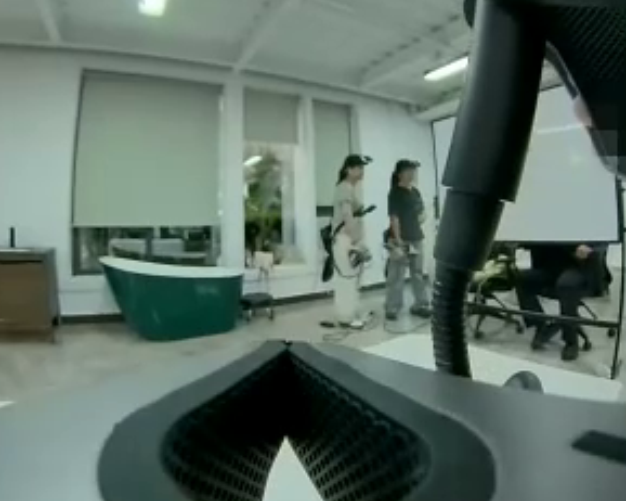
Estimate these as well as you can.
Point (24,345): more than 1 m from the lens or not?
Yep
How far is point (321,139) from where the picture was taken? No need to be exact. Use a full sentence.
The distance between the lens and point (321,139) is 4.0 m.
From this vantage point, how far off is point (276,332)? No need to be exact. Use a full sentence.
The depth at point (276,332) is 2.9 m.
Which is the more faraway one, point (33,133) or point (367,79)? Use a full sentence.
Of the pair point (33,133) and point (367,79), the one farther out is point (367,79).
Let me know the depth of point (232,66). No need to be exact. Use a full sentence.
Point (232,66) appears at a camera distance of 3.0 m.
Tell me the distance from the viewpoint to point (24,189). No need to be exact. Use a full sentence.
The camera sees point (24,189) at a depth of 2.3 m.
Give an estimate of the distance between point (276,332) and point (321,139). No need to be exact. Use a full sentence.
The segment joining point (276,332) and point (321,139) has a length of 2.4 m.
